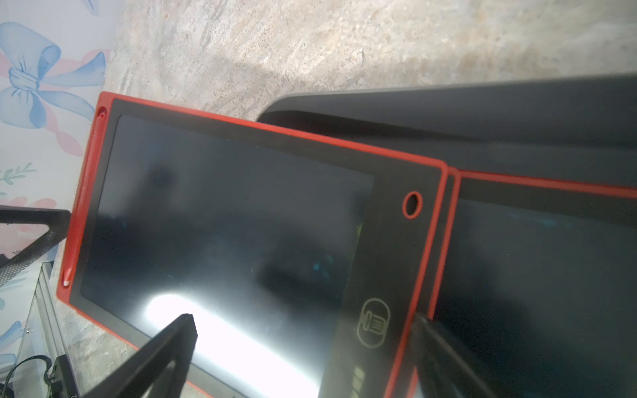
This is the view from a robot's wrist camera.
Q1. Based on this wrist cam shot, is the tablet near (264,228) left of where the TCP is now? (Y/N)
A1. Y

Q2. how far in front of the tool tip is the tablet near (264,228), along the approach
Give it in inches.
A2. 1.0

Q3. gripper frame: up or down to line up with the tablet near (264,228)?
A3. up

